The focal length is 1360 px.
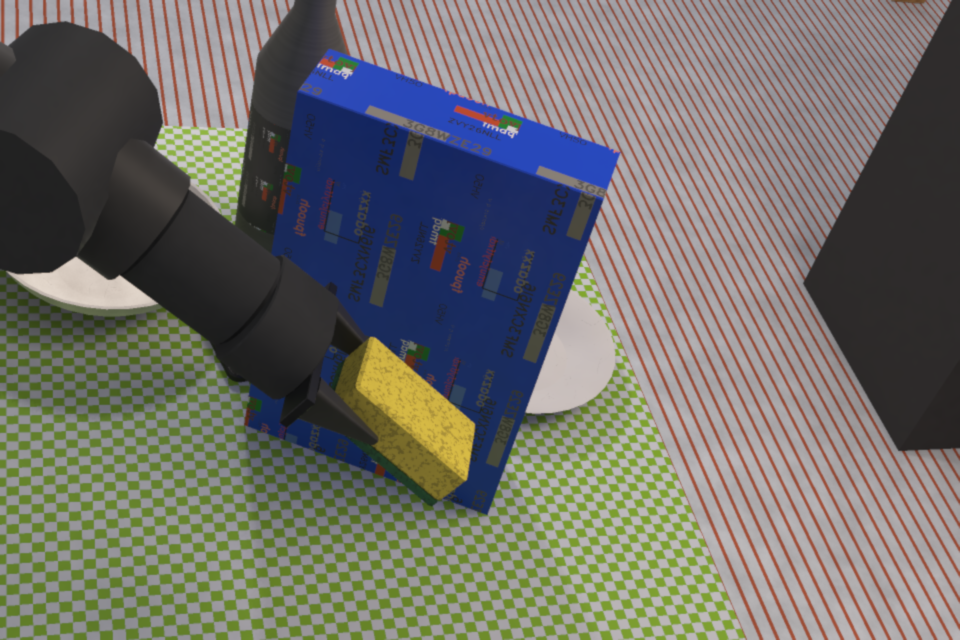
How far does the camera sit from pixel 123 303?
3.592ft

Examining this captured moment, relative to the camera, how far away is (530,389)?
93.4cm

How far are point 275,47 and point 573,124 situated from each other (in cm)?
171.7

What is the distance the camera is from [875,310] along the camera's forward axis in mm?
2291

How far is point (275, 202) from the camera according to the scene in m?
1.118

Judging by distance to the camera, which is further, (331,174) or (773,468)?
(773,468)

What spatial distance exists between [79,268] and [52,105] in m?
0.462

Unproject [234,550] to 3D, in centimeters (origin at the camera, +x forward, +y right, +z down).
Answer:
(95.5, -17.3, 16.2)

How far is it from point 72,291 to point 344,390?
406 millimetres

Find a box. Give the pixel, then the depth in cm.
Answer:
(435, 244), 87.5 cm

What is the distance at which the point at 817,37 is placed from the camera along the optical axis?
321.0cm

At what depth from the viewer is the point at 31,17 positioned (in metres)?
2.563

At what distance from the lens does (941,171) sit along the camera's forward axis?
2124 mm

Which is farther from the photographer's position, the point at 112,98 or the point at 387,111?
the point at 387,111

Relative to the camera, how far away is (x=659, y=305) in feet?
7.778

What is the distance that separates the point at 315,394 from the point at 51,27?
0.786 feet

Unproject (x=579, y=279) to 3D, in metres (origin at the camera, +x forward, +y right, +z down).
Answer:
(1.253, 0.092, -0.037)

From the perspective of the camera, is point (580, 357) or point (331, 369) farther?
point (580, 357)
